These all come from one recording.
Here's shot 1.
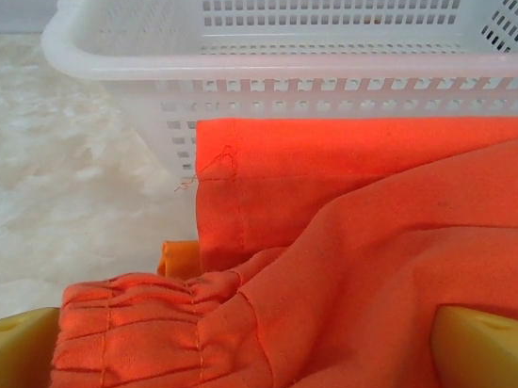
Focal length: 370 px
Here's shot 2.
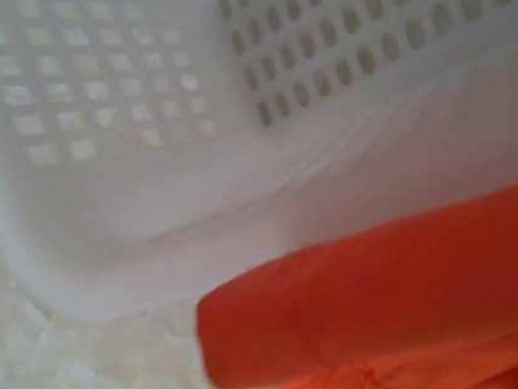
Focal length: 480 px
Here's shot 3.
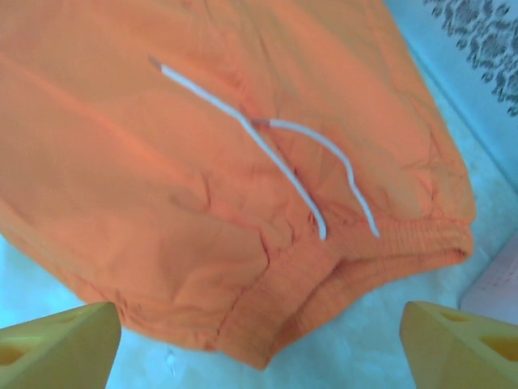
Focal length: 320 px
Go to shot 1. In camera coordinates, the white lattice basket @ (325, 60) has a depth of 14.5 cm.
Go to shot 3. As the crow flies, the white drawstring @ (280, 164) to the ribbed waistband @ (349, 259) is 10.8 cm.
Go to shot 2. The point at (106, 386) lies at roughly 29.7 cm from the camera.
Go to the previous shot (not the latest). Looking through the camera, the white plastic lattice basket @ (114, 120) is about 17.3 cm away.
